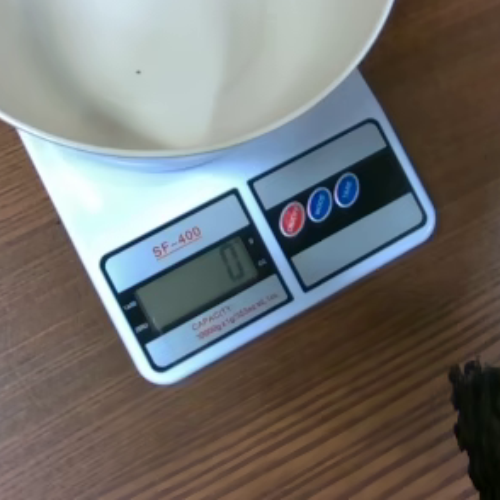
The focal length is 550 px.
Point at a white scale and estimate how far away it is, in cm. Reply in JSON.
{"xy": [221, 242], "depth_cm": 24.2}
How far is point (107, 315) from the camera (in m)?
0.25
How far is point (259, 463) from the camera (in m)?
0.25
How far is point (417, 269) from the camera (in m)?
0.27
